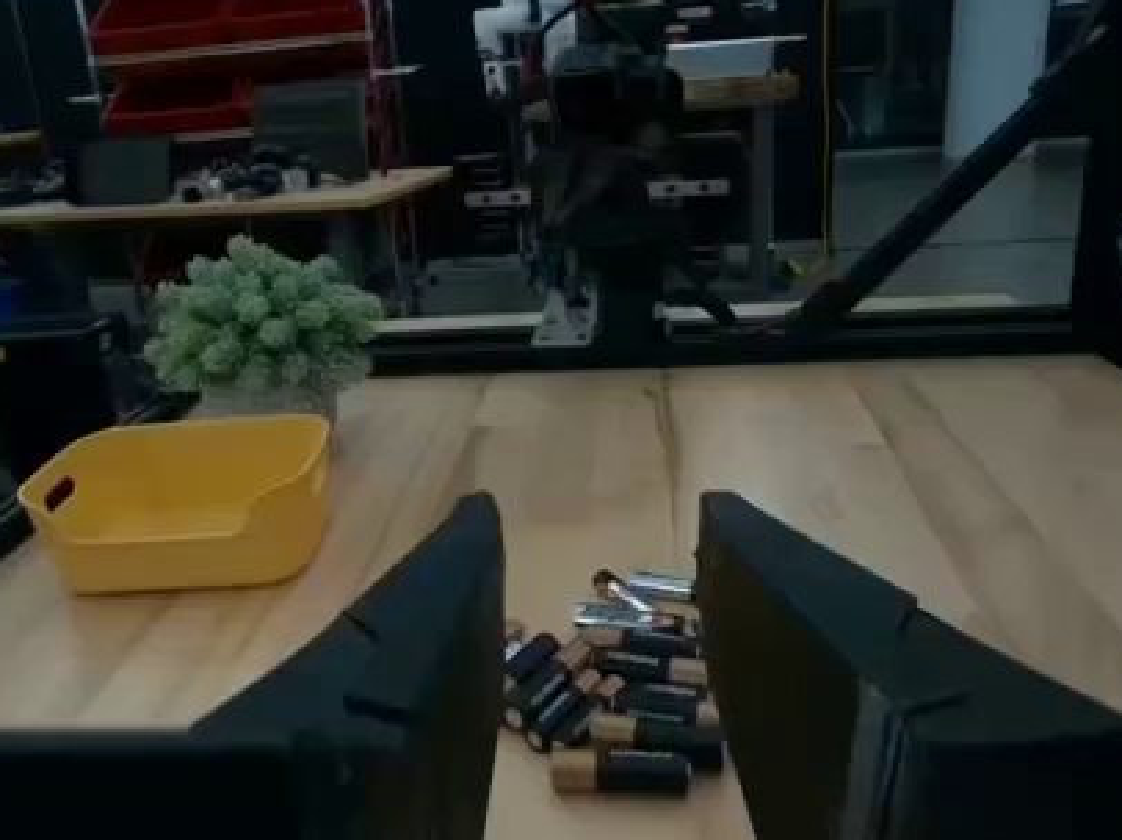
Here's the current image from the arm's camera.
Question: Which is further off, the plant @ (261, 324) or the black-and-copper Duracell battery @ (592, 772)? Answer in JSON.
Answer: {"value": "plant"}

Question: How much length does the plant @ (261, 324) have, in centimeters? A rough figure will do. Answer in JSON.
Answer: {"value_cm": 15}

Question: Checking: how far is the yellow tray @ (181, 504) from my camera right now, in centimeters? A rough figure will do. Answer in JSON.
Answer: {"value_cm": 55}

